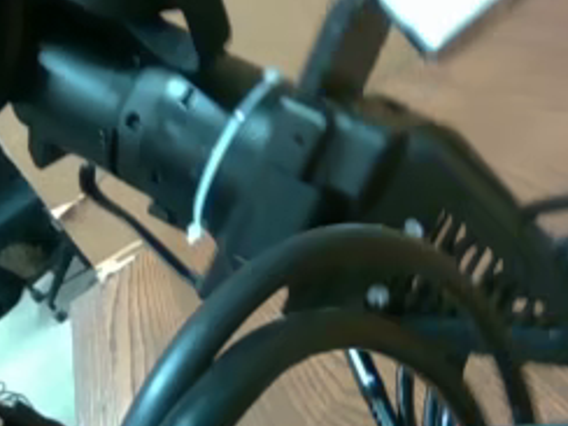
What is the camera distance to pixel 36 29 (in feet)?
0.827

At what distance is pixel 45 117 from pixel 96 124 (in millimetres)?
24

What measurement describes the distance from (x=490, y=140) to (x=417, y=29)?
575mm

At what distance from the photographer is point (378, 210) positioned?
8.83 inches

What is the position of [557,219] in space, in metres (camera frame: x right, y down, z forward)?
(0.202, 0.006, 0.623)

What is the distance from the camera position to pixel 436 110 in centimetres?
88.6

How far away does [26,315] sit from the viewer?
3186 millimetres

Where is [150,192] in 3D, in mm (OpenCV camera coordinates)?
(-45, -7, 251)

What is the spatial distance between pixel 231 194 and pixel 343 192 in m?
0.036

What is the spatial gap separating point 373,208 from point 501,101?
63.8 cm

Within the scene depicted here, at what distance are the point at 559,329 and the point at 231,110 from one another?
11.4 cm

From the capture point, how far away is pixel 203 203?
23.8cm

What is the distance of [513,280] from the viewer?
0.230 m

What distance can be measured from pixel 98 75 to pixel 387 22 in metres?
0.092

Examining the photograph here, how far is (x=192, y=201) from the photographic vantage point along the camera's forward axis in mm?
243

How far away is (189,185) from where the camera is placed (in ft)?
0.791

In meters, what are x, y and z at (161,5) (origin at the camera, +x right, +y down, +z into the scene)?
(-0.039, -0.065, 0.237)

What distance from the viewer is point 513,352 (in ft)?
0.763
